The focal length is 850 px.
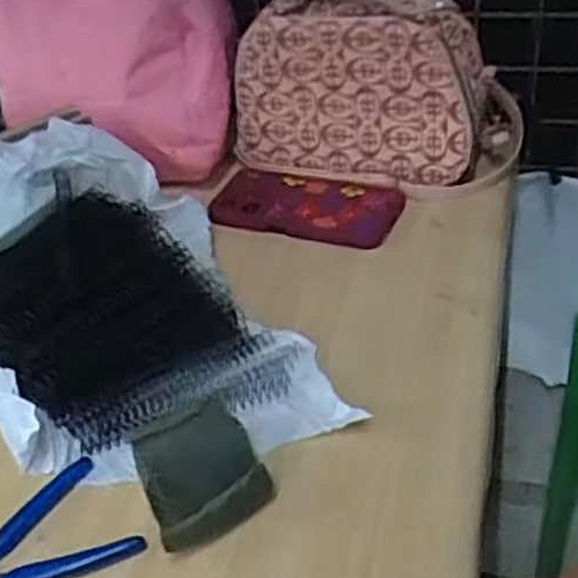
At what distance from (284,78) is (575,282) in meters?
0.41

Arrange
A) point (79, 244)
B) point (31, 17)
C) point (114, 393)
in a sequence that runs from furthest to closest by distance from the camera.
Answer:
point (31, 17) > point (79, 244) > point (114, 393)

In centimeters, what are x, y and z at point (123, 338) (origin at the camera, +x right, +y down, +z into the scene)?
(-12.2, 3.7, 62.5)

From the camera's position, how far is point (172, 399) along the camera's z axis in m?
0.60

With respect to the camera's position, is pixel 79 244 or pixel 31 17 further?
pixel 31 17

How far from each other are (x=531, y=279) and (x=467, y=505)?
481 millimetres

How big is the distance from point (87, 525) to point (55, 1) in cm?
46.6

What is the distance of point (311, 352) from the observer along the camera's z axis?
62.7 cm

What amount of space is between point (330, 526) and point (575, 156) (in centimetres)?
58.5

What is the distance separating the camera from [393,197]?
781mm

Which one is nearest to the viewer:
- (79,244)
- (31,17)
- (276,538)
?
(276,538)

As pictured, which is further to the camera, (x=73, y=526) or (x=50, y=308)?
(x=50, y=308)

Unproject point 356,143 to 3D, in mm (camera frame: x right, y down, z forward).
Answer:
(62, -135, 798)

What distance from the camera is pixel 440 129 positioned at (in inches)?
29.99

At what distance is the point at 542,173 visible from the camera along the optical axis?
942mm

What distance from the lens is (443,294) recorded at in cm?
67.5

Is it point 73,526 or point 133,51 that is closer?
point 73,526

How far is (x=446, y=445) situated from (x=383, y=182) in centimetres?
30.8

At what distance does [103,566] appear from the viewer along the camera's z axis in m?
0.51

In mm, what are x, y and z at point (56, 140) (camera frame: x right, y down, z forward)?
(-193, -122, 713)

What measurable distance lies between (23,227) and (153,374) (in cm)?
17.6

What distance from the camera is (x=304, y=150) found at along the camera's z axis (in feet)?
2.67

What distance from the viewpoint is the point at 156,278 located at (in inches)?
25.88
